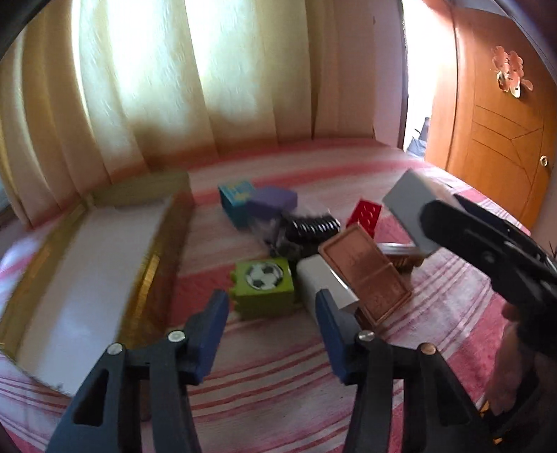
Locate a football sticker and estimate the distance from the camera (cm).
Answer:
(263, 284), 14.4 cm

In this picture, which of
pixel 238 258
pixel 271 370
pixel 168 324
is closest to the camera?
pixel 271 370

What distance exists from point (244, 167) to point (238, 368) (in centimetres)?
36.1

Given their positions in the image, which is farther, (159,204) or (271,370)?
(159,204)

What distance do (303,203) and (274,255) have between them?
0.088 metres

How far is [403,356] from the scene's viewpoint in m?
0.063

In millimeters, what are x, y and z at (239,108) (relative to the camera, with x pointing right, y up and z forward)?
(-85, 264, 427)

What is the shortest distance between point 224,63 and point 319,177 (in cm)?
31.7

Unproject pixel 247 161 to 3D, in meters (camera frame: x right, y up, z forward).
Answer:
(-0.064, 0.135, 0.437)

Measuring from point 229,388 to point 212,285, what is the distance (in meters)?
0.092

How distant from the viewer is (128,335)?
0.297 ft

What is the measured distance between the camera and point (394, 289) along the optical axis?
13.9 centimetres

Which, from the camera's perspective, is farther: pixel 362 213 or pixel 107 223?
pixel 107 223

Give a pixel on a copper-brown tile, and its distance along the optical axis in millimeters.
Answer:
(366, 274), 146 millimeters

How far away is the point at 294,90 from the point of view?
457 millimetres

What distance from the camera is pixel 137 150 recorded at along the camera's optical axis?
36.7 cm

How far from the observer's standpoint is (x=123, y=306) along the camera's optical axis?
0.147 metres

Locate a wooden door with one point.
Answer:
(501, 146)

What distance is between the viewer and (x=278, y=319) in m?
0.151

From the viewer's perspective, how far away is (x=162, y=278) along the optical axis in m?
0.154

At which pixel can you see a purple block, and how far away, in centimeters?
[274,203], 20.0 centimeters

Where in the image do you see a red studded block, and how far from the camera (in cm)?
[366, 213], 23.0 cm

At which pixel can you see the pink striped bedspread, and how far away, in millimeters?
[263, 394], 104 millimeters
